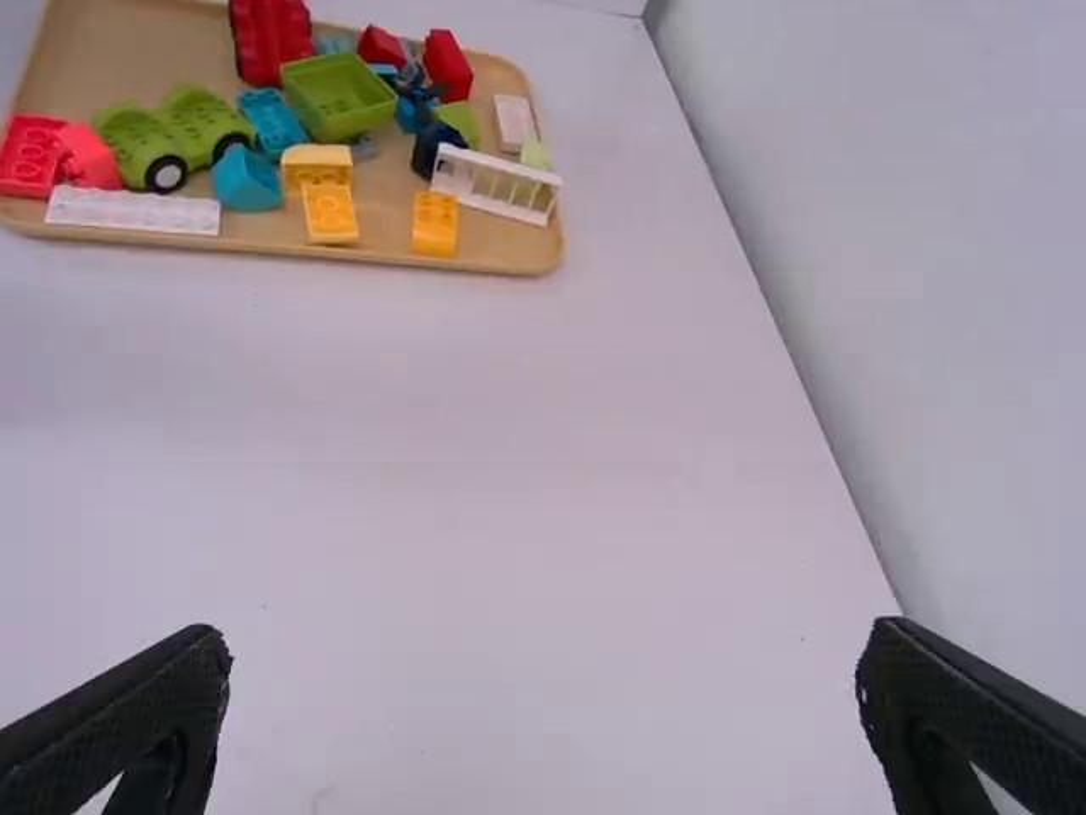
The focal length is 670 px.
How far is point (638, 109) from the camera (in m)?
0.673
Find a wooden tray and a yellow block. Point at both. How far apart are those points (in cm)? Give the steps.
Wooden tray: at (104, 51), depth: about 49.4 cm
Yellow block: at (435, 228), depth: about 47.8 cm
Gap across the image: about 28.7 cm
Depth gap = 49.4 - 47.8 = 1.6 cm
Total distance = sqrt(gap across the image^2 + depth gap^2) = sqrt(28.7^2 + 1.6^2) = 28.7 cm
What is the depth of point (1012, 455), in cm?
40.8
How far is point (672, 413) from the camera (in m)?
0.482
